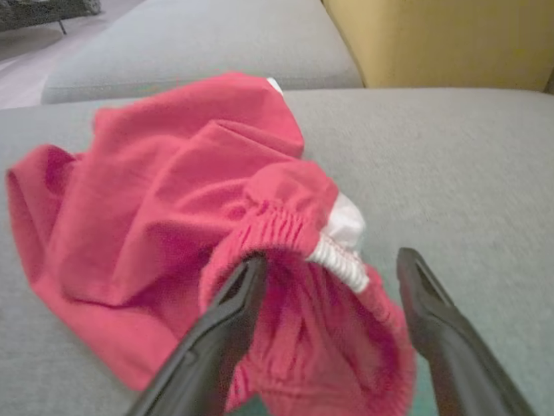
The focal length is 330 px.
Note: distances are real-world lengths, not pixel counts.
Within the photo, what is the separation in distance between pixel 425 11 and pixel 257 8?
19.71 inches

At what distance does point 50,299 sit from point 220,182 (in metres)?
0.10

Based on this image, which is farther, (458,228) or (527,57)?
(527,57)

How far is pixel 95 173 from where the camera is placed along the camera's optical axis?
0.17 meters

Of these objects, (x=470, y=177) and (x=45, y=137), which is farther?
(x=45, y=137)

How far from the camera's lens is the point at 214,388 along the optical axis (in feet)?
0.23

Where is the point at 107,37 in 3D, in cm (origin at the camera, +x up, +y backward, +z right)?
(34.0, -72.7, -33.5)

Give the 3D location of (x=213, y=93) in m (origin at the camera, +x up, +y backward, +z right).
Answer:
(0.070, -0.217, -0.038)

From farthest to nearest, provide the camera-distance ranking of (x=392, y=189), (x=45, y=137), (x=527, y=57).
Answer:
(x=527, y=57) → (x=45, y=137) → (x=392, y=189)

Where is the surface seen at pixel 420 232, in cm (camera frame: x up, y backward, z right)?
(-1.6, -20.6, 9.4)

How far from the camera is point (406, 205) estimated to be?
0.23 metres

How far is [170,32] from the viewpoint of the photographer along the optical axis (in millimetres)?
685

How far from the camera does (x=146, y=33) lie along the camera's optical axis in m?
0.70

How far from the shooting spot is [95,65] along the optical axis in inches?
24.22

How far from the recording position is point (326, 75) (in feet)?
1.93

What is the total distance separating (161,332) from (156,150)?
0.297 feet

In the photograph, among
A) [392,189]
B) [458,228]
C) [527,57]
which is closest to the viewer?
[458,228]

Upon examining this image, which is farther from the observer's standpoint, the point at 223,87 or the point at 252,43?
the point at 252,43

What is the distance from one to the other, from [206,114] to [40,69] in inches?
79.93

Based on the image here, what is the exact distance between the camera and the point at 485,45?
0.49m

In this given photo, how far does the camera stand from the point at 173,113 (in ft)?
0.66

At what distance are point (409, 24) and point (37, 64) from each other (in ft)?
6.60

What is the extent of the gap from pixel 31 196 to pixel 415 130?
29.3 cm
